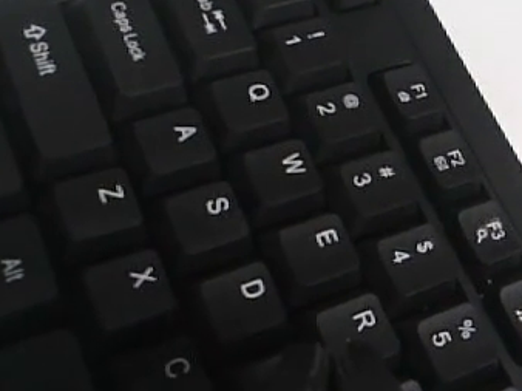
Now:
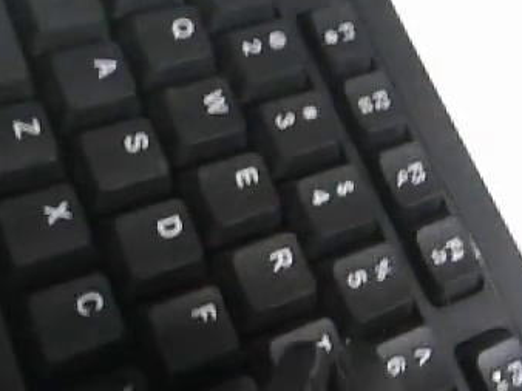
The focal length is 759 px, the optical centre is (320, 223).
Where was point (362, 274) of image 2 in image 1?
[446, 334]
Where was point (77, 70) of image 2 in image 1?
[158, 136]
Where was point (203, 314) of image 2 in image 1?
hidden
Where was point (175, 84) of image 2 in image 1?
[253, 147]
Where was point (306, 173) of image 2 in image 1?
[385, 232]
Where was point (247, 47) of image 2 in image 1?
[322, 109]
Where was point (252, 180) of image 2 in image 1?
[332, 240]
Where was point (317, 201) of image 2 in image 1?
[397, 261]
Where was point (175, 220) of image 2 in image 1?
[258, 282]
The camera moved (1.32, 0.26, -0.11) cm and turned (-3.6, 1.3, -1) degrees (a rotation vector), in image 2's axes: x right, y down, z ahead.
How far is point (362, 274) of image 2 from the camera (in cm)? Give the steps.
In image 1: (446, 334)
Lens distortion: small
With the camera's turn undone = (446, 334) rotated by (3.6, -1.3, 1) degrees = (426, 287)
Shift in x = 426 - 362 = 64 px
Pixels from centre = 426 - 320 = 106 px
Depth = (focal length * move right - pixels from centre * move ahead) / shift = (759 * 1.32 - 106 * (-0.11)) / 64 = (1001.88 - (-11.66)) / 64 = 1013.54 / 64 = 15.8 cm
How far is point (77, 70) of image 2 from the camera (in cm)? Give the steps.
In image 1: (158, 136)
Lens distortion: small
With the camera's turn undone = (158, 136) rotated by (3.6, -1.3, 1) degrees = (140, 84)
Shift in x = 140 - 77 = 63 px
Pixels from centre = 140 - 320 = -180 px
Depth = (focal length * move right - pixels from centre * move ahead) / shift = (759 * 1.32 - (-180) * (-0.11)) / 63 = (1001.88 - 19.8) / 63 = 982.08 / 63 = 15.6 cm
